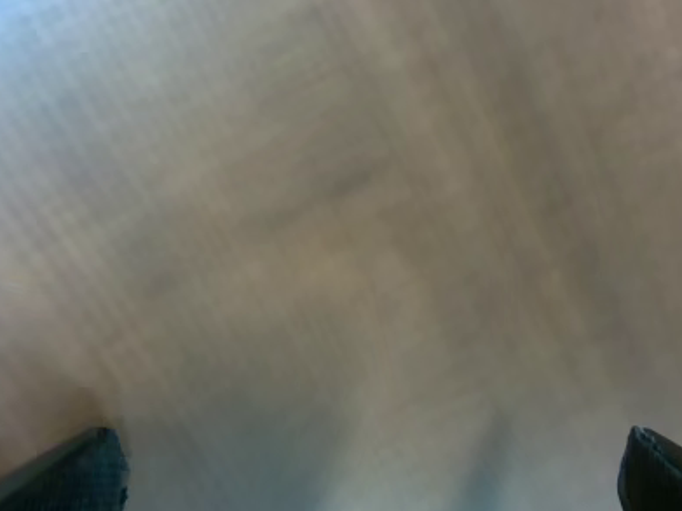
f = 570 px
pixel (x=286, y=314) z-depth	0.116m.
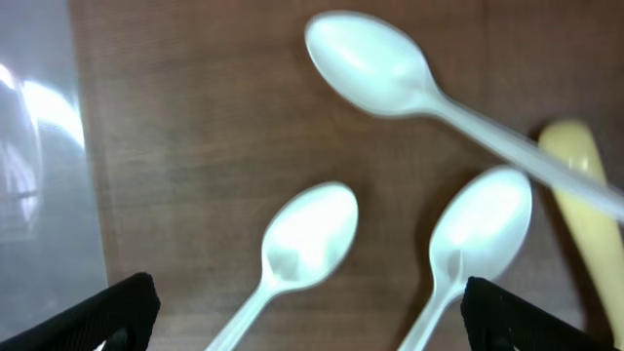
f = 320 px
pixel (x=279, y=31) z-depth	0.159m.
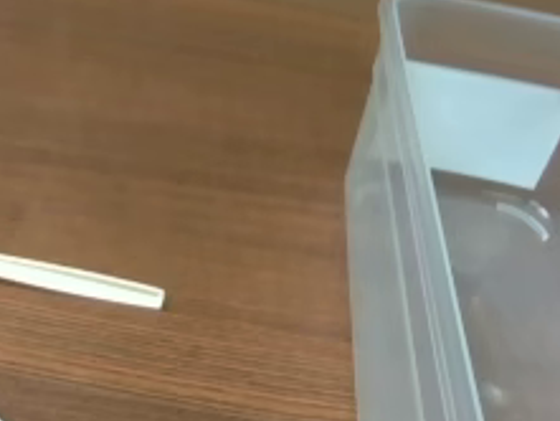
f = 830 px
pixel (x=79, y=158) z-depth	0.407m.
